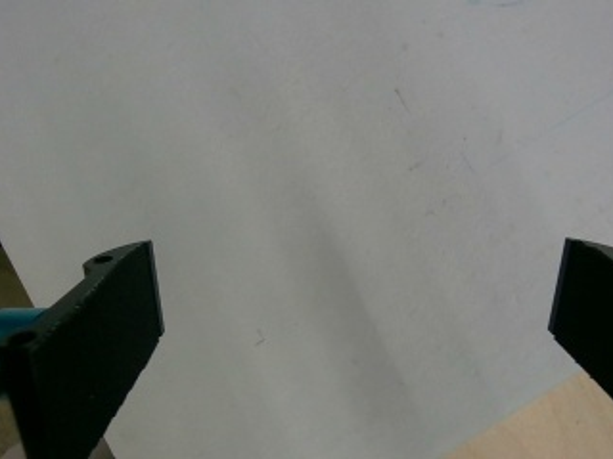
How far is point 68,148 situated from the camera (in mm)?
237

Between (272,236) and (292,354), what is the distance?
0.216 feet

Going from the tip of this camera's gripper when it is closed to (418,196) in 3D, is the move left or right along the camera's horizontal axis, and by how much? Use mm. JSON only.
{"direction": "right", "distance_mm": 53}

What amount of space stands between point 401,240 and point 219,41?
15.5cm

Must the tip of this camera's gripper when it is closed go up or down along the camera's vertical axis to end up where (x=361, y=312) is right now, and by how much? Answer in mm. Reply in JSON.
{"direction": "down", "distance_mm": 39}

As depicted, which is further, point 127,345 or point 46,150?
point 46,150

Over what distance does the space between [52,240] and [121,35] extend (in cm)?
12.5

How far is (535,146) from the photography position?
0.236 metres

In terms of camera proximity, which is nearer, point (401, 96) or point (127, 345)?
point (127, 345)

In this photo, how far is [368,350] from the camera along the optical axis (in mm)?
228

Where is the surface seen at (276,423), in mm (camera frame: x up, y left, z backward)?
(-105, 16, -225)

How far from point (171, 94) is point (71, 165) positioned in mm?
69

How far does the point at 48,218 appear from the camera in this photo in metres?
0.234

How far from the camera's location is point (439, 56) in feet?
0.787

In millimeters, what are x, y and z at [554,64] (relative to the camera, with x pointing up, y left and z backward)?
(97, -145, -239)

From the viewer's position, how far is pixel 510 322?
0.751 ft

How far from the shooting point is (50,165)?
0.237 metres

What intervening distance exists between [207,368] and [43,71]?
0.195m

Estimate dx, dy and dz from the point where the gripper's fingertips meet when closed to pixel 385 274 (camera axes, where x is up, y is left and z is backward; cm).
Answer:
(-1.9, -3.4, -11.9)

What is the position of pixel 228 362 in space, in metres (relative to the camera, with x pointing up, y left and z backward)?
(-0.073, 0.042, -0.228)

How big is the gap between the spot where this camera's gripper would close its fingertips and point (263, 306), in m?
0.127

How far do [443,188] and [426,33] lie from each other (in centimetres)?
9.2

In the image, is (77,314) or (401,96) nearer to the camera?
(77,314)

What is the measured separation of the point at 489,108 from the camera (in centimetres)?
23.8

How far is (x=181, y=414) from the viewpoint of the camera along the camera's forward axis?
0.225m
